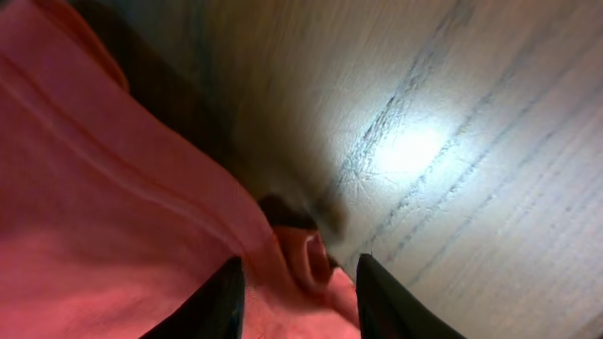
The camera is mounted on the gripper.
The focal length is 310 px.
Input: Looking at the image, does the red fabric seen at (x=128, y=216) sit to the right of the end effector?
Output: no
